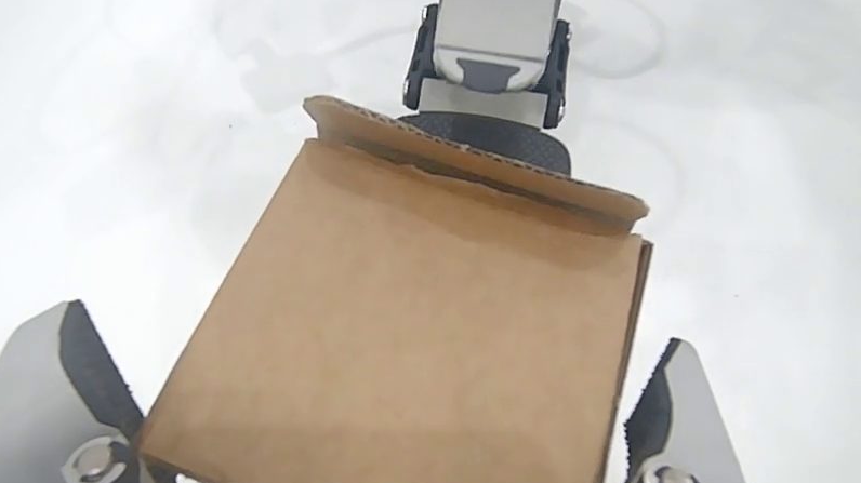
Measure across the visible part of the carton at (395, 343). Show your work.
Actual size ≈ 8.2 cm
Edge pixels: (220, 286), (615, 415)
Apparent size = sqrt((615 - 220)^2 + (415 - 286)^2) = 416 px
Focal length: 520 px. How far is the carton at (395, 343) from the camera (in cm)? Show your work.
Distance = focal length * actual size / apparent size = 520 * 8.2 / 416 = 10.2 cm
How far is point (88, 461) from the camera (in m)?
0.08
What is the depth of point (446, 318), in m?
0.10
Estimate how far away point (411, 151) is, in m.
0.12
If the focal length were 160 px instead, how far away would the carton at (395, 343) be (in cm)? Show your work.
Distance = focal length * actual size / apparent size = 160 * 8.2 / 416 = 3.2 cm
